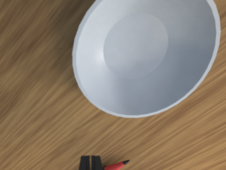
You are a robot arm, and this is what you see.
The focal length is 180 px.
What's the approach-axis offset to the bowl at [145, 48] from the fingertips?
8.4cm

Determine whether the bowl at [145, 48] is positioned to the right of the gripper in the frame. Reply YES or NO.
YES

